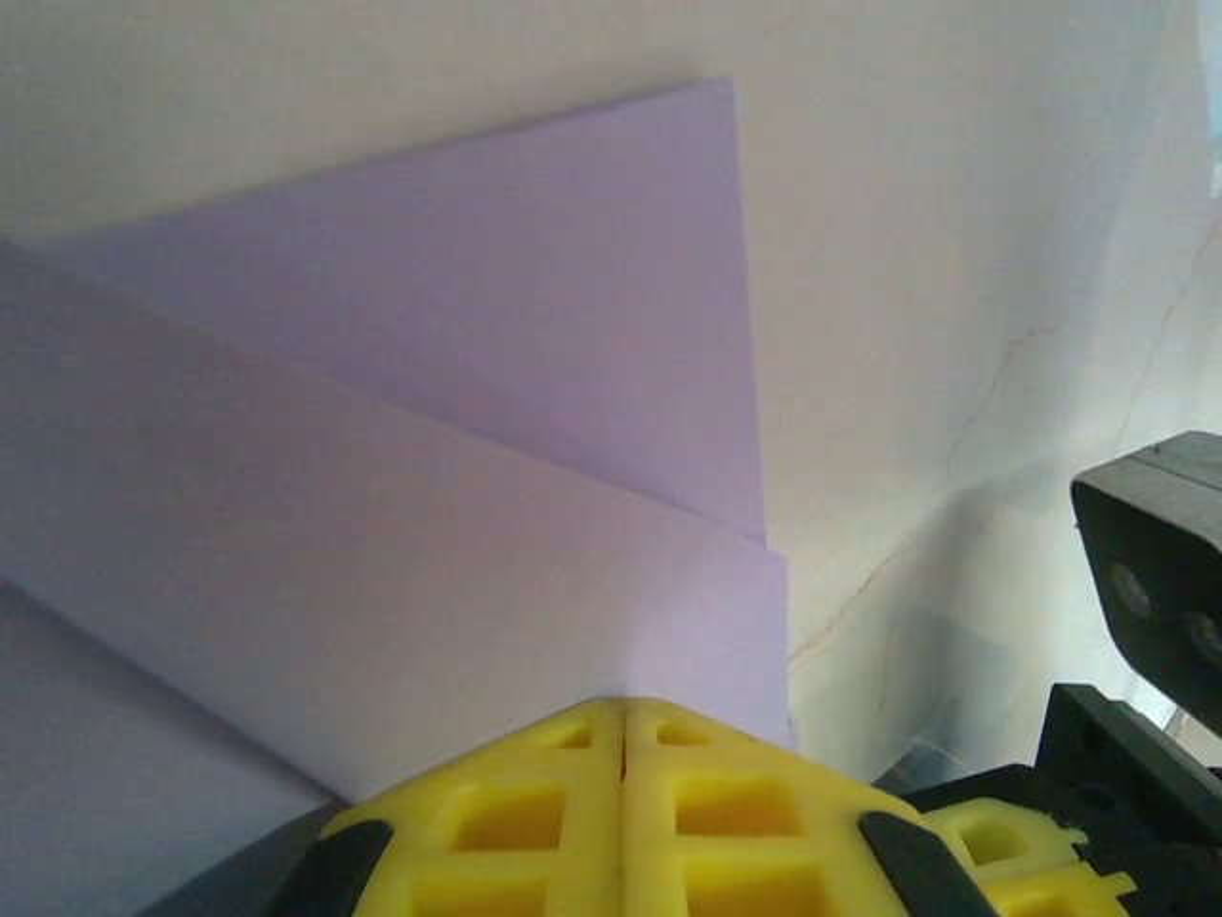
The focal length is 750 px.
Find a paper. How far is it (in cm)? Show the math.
Position in the image: (379, 587)
Edges: (289, 761), (424, 418)
Apparent size = √((424 − 289)² + (761 − 418)²) = 369 px
Real size ≈ 3.2 cm
Depth = focal length × real size ÷ apparent size = 750 × 3.2 ÷ 369 = 6.5 cm
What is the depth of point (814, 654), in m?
0.126
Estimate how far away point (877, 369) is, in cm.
11.6
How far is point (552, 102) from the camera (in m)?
0.066
